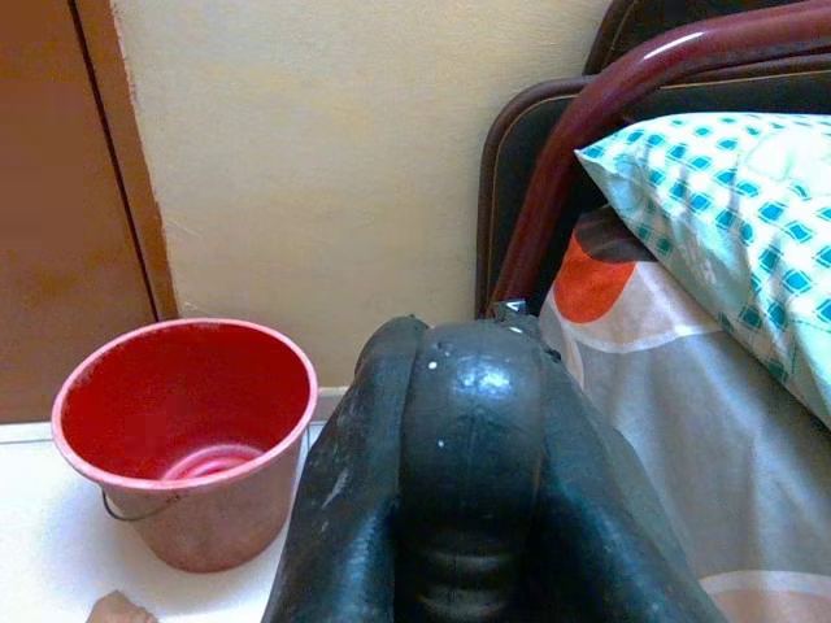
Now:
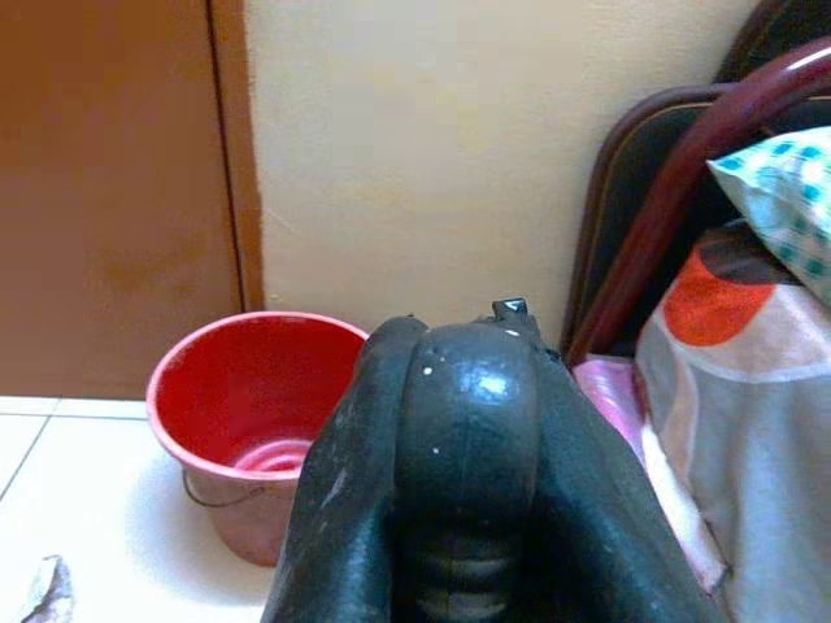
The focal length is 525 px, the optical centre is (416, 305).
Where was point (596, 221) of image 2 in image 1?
[490, 210]
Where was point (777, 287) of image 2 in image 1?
[636, 264]
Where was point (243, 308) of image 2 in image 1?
[156, 318]
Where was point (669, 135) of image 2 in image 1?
[545, 126]
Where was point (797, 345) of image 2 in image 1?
[653, 316]
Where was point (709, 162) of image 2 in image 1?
[576, 151]
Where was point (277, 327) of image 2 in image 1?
[191, 335]
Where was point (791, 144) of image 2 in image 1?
[641, 132]
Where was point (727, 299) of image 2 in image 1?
[600, 277]
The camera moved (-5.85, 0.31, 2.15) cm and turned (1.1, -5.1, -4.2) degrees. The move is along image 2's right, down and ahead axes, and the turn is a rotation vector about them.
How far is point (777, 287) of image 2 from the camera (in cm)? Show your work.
Match in image 1: (636, 264)
Lens distortion: small
With the camera's turn undone = (636, 264) rotated by (-1.1, 5.1, 4.2) degrees = (695, 291)
Disparity in x = 695 - 777 = -82 px
Pixels from centre = 695 - 416 = 279 px
Depth = (focal length × move right - pixels from centre × move ahead) / disparity = (525 × (-5.85) - 279 × 2.15) / (-82) = (-3071.25 - 599.85) / (-82) = -3671.1 / (-82) = 44.8 cm
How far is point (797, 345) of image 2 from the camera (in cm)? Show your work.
Match in image 1: (653, 316)
Lens distortion: small
With the camera's turn undone = (653, 316) rotated by (-1.1, 5.1, 4.2) degrees = (710, 347)
Disparity in x = 710 - 797 = -87 px
Pixels from centre = 710 - 416 = 294 px
Depth = (focal length × move right - pixels from centre × move ahead) / disparity = (525 × (-5.85) - 294 × 2.15) / (-87) = (-3071.25 - 632.1) / (-87) = -3703.35 / (-87) = 42.6 cm
